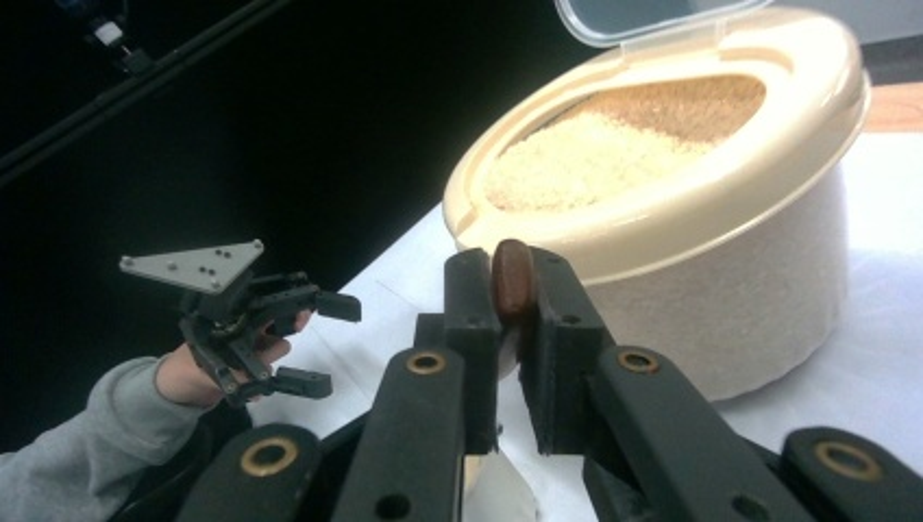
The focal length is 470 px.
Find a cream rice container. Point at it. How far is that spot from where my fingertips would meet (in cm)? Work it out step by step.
Where the fingertips would meet: at (497, 296), depth ≈ 11.2 cm
Cream rice container: at (671, 103), depth ≈ 27.0 cm
Ahead = object depth − fingertip depth = 27.0 − 11.2 = 15.8 cm
Right of the fingertips ≈ 11.3 cm
Down from the fingertips ≈ -10.0 cm
Straight-line distance = √(ahead² + right² + down²) = √(15.8² + 11.3² + (-10.0)²) = 21.8 cm
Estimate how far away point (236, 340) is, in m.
0.377
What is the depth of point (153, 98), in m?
0.983
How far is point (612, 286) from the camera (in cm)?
19.6
